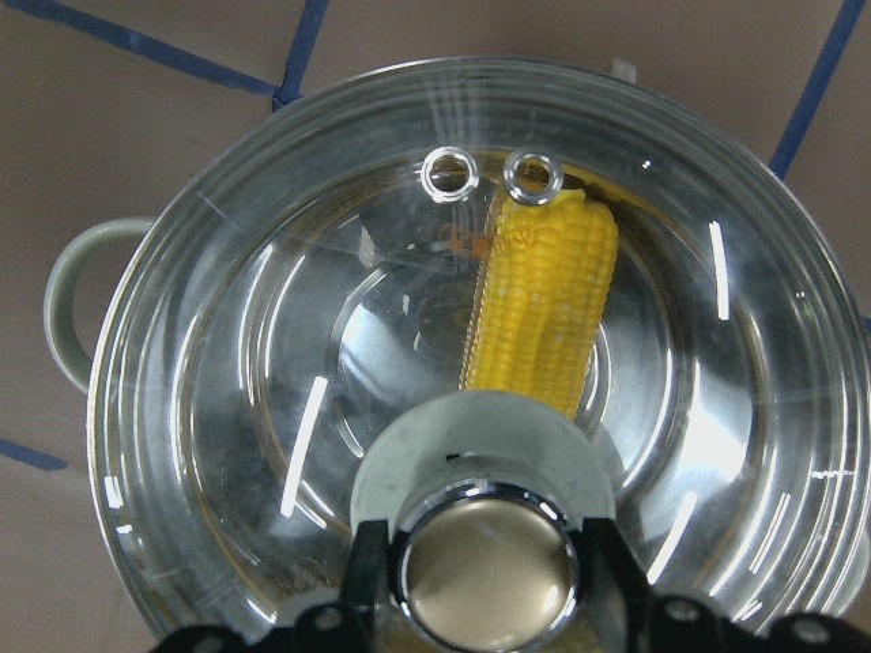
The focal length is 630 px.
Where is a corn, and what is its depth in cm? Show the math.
Position in the image: (542, 289)
Edges: (481, 279), (602, 311)
Span in pixels = sqrt((602 - 481)^2 + (311 - 279)^2) = 125 px
Actual span ≈ 4.9 cm
Depth = focal length * actual span / span in pixels = 630 * 4.9 / 125 = 24.7 cm
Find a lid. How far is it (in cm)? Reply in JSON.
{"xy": [291, 309], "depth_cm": 25.9}
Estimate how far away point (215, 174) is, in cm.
18.5
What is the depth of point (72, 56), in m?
0.311
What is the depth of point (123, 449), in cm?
19.7
